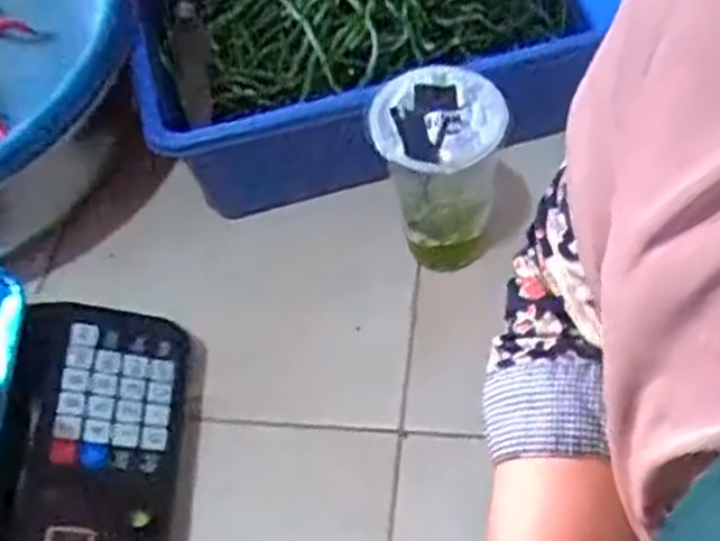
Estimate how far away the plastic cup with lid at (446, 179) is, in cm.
63.6
